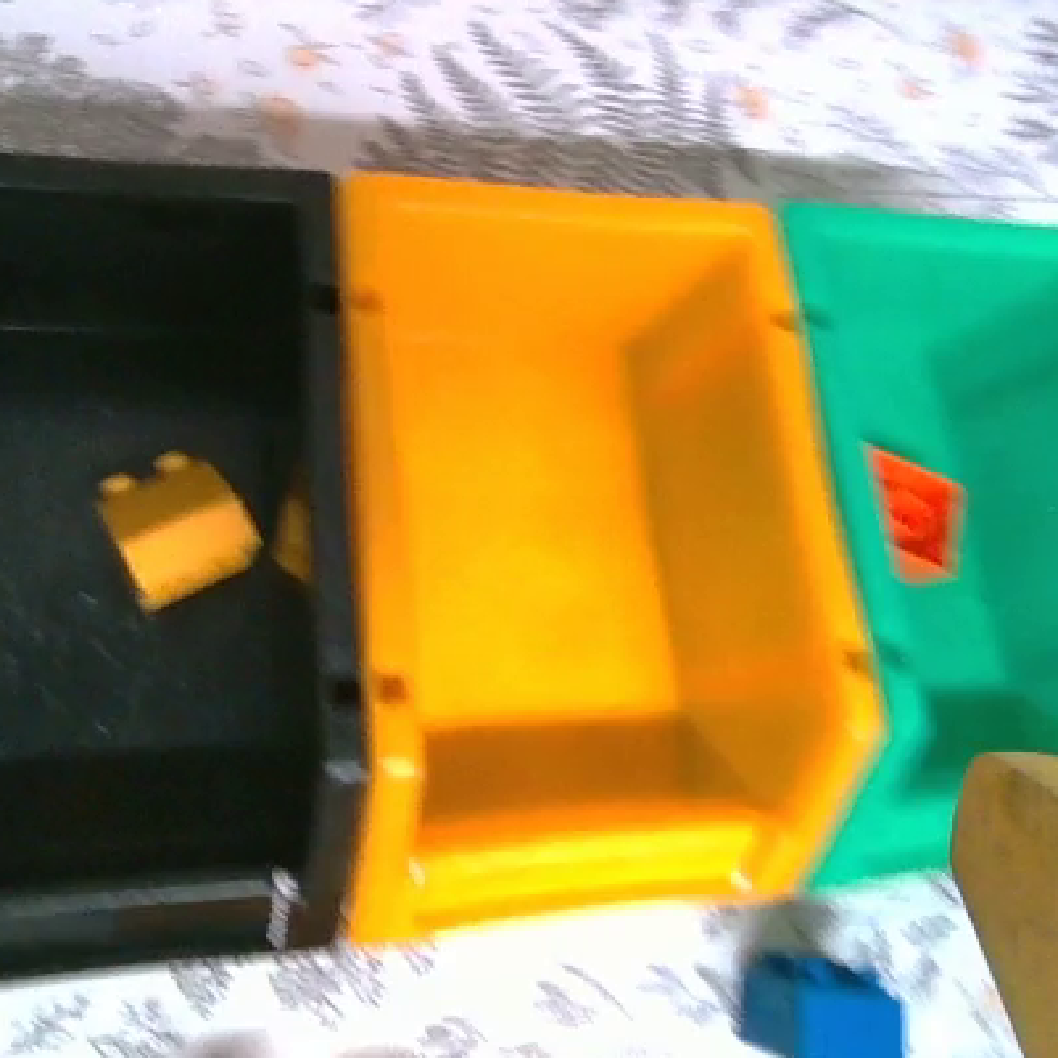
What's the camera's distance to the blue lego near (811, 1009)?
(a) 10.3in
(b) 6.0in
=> a
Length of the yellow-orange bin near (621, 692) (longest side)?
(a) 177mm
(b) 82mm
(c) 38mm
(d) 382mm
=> a
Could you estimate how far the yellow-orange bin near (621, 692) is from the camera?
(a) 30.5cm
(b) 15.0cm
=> a
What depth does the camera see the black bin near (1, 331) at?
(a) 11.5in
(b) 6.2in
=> a
